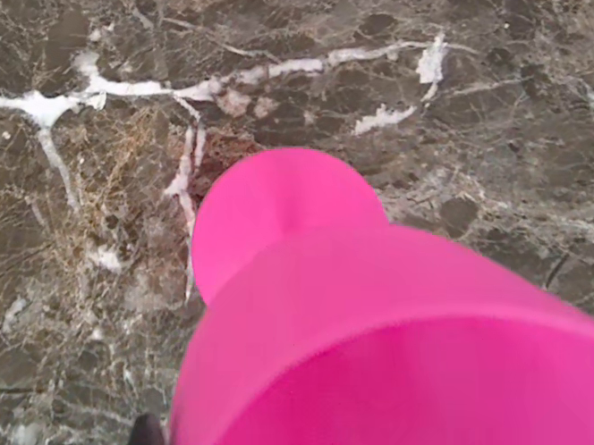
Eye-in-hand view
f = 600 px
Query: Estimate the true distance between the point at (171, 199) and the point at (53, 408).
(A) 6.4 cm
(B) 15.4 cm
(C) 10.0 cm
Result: C
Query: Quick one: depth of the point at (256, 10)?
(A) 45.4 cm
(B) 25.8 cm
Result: B
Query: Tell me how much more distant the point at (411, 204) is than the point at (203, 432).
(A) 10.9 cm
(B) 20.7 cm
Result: B
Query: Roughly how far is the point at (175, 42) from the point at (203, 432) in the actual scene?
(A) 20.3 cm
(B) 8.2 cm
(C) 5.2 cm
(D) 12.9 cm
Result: A
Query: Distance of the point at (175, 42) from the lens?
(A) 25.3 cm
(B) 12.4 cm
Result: A
